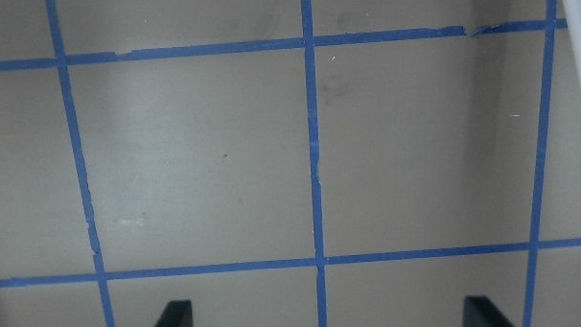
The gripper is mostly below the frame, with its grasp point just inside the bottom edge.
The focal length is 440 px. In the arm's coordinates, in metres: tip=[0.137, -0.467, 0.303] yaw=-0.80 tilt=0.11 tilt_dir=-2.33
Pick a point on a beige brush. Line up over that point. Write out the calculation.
Beige brush: pixel (572, 4)
Going straight down, the gripper lands at: (303, 144)
Gap right in the picture ≈ 0.224 m
Gap up in the picture ≈ 0.128 m
Picture right, in the arm's axes = (cos(yaw), sin(yaw)) = (cos(-0.80), sin(-0.80)) = (0.697, -0.717)
Picture up, in the arm's axes = (-sin(yaw), cos(yaw)) = (0.717, 0.697)
Move = gap right × picture right + gap up × picture up = 0.224 × (0.697, -0.717) + 0.128 × (0.717, 0.697) = (0.248, -0.071) m
New position = tip + move = (0.137, -0.467) + (0.248, -0.071) = (0.385, -0.538) m
Distance to move = √(0.248² + (-0.071)²) = 0.258 m
Lined up before the move (within 0.02 m)? 0.258 ≥ 0.02, so no
